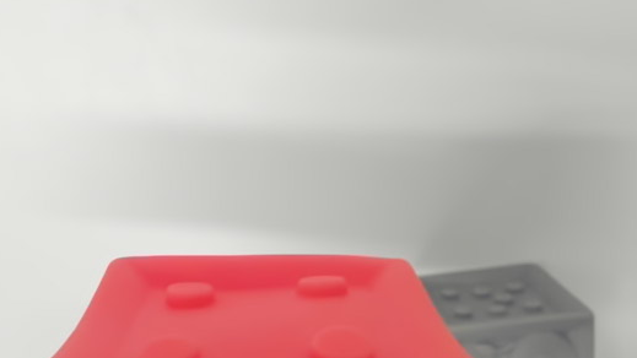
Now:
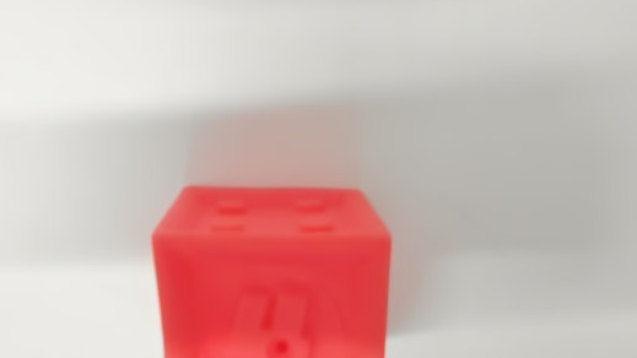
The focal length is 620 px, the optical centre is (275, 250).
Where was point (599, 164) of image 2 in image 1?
out of view
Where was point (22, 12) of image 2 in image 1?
out of view
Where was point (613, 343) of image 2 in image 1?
[243, 150]
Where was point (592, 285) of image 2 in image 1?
[227, 96]
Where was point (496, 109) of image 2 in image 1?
out of view
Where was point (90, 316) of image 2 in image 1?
out of view
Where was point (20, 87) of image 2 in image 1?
out of view
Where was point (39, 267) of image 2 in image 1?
out of view
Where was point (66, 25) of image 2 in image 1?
out of view
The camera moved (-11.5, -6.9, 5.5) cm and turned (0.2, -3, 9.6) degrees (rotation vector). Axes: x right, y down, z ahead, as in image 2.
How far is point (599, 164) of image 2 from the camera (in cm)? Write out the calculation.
In image 1: out of view, so can't triangulate
Estimated depth ~ 18.4 cm
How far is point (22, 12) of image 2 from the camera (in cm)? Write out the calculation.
In image 1: out of view, so can't triangulate
Estimated depth ~ 17.2 cm
